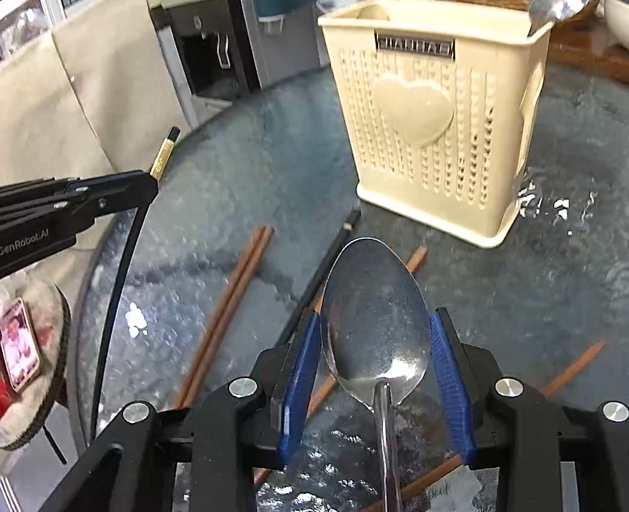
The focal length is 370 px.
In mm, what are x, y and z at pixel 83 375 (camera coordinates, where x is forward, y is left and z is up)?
(255, 198, -103)

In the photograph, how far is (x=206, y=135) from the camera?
47.6 centimetres

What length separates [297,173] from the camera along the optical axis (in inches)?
14.37

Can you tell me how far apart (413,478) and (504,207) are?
0.601 feet

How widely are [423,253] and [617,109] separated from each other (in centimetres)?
37.6

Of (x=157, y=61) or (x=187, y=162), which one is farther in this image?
(x=157, y=61)

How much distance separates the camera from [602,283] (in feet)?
0.664

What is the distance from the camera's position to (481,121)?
18.1 cm

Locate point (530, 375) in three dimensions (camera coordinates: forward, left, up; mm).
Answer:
(182, -123, -74)

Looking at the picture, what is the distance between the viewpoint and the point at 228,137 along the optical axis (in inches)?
17.90

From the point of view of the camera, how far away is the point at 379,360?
0.114 metres

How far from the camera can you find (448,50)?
0.163 meters

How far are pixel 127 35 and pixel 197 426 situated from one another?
1122 millimetres

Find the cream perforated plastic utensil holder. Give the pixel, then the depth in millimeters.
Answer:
(427, 117), 206 millimeters

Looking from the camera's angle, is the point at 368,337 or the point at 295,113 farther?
the point at 295,113

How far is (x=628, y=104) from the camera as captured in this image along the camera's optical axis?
33.7 centimetres

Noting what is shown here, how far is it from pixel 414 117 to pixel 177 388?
0.240 meters

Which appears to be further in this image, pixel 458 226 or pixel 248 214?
pixel 248 214
